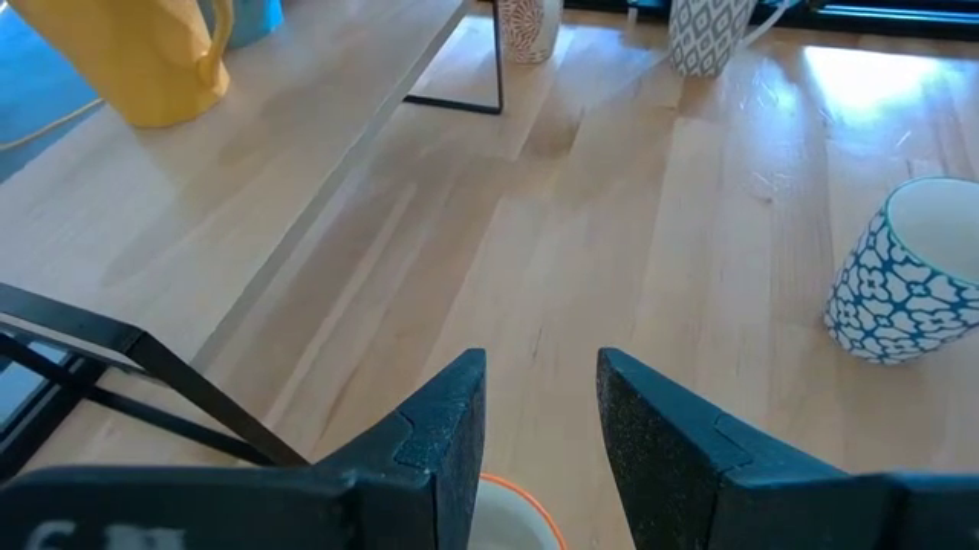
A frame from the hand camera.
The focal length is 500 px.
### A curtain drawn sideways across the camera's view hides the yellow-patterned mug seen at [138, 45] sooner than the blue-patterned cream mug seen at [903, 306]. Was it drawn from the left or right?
left

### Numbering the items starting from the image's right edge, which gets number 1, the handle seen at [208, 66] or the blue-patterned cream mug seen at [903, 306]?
the blue-patterned cream mug

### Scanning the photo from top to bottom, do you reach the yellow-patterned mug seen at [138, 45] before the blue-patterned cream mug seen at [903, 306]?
yes

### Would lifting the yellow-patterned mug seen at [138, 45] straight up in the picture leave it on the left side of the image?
yes

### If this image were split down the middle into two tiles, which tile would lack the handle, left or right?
right

